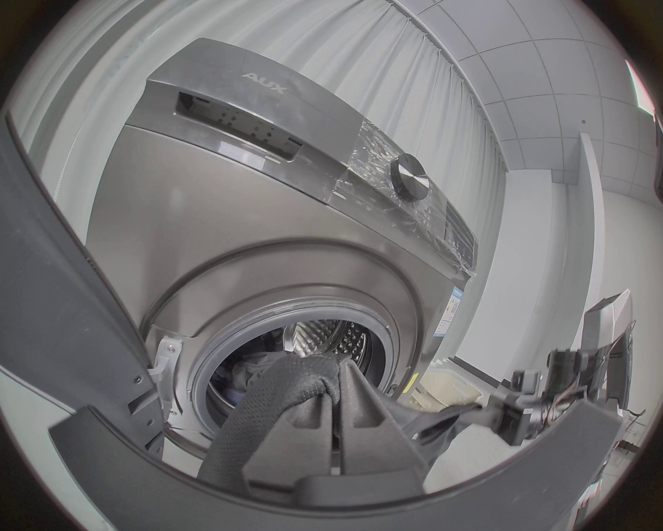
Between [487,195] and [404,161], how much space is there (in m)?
2.161

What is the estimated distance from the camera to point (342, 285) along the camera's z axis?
214mm

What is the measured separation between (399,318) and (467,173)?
167.3cm

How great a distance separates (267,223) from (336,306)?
4.73 inches

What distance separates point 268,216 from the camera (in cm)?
15.2

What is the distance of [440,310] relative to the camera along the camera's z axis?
0.317 m

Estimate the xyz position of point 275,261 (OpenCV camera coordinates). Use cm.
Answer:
(-5.6, -0.3, 17.2)

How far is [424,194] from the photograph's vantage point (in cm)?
20.4

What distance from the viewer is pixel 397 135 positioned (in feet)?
2.745

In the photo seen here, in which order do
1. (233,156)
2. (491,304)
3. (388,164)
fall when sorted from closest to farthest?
(233,156) → (388,164) → (491,304)

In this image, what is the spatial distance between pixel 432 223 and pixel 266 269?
23.3 centimetres

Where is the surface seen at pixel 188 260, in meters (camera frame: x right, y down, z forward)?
(-0.126, -0.003, 0.131)

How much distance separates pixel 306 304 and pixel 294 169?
13.6 cm

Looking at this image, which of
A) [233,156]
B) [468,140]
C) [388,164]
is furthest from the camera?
[468,140]

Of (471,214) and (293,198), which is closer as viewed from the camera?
(293,198)

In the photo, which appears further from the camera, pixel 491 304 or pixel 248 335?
pixel 491 304

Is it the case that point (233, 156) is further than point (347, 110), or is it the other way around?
point (347, 110)

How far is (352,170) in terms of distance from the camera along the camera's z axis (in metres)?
0.165

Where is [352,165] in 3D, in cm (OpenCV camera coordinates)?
(2.1, -10.0, 16.5)

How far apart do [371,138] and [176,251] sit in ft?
0.756

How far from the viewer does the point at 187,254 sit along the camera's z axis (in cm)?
13.0

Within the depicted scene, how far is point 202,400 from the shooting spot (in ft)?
0.514

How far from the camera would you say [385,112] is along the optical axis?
0.778 meters
